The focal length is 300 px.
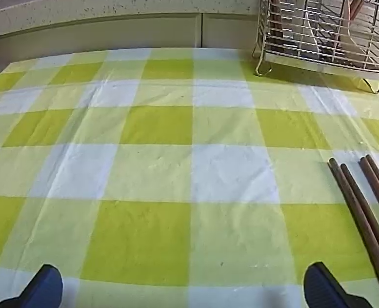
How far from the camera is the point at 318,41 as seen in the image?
0.301 m

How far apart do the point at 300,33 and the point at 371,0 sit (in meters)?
0.095

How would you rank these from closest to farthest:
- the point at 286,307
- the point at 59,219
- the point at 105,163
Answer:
the point at 286,307 < the point at 59,219 < the point at 105,163

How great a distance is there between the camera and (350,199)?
7.22 inches

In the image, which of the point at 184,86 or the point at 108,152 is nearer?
the point at 108,152

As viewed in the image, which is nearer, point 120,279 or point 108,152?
point 120,279

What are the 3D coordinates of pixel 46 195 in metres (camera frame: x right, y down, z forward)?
(-0.097, 0.027, 0.187)

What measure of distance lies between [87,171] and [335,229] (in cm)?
17.1

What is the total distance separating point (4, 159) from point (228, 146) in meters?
0.184

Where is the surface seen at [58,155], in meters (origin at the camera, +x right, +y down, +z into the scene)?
(-0.102, 0.000, 0.220)

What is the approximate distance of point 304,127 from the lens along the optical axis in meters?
0.252

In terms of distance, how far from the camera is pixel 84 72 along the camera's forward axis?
0.341 metres

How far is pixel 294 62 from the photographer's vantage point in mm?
302

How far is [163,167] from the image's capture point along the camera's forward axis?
0.688 ft

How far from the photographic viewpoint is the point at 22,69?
371 mm

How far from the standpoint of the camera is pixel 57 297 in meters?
0.103

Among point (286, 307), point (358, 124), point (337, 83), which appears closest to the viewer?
point (286, 307)

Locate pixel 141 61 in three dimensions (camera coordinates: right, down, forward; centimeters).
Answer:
(-5.8, -11.7, 36.2)

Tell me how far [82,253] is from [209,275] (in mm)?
72

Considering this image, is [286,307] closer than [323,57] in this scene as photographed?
Yes

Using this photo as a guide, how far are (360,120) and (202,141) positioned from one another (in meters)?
0.167

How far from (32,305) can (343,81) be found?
0.381 m

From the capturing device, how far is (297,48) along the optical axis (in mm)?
300
